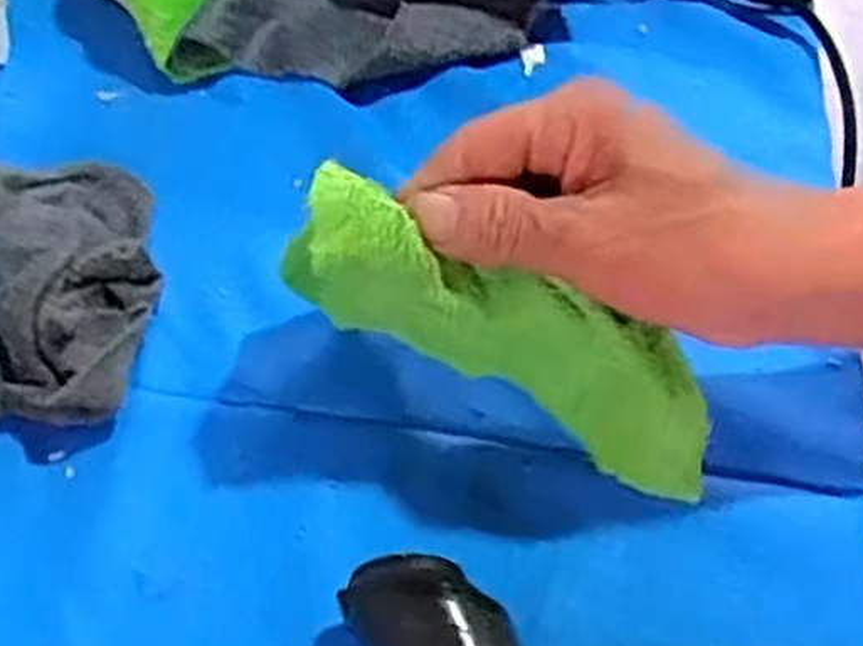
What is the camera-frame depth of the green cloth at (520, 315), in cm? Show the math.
Opposite edges: (297, 231), (708, 440)
Actual size across the line of sight ≈ 14.7 cm
Apparent size = √((708 - 297)² + (440 - 231)²) = 461 px
Focal length ≈ 1090 px
Distance from the camera = focal length · actual size / apparent size = 1090 · 14.7 / 461 = 34.8 cm
